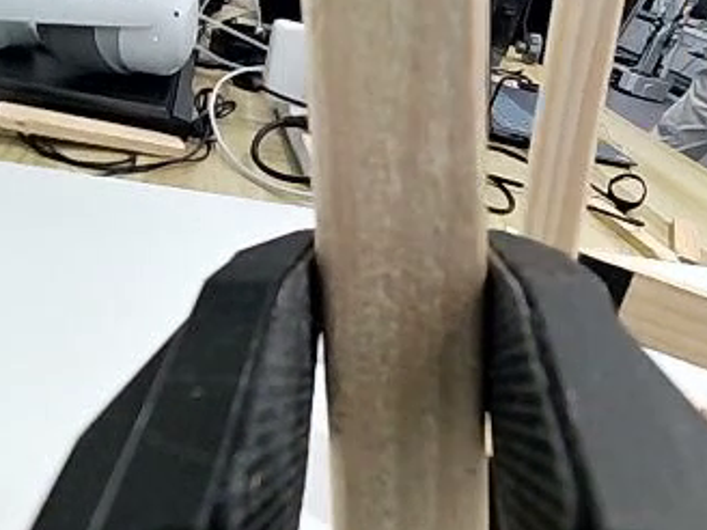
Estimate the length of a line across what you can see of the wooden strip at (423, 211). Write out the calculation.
Real size: about 2.1 cm
Opposite edges: (318, 215), (481, 210)
Apparent size = sqrt((481 - 318)^2 + (215 - 210)^2) = 163 px
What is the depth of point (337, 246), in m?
0.084
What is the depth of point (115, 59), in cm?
54.5
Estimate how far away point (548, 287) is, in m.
0.079
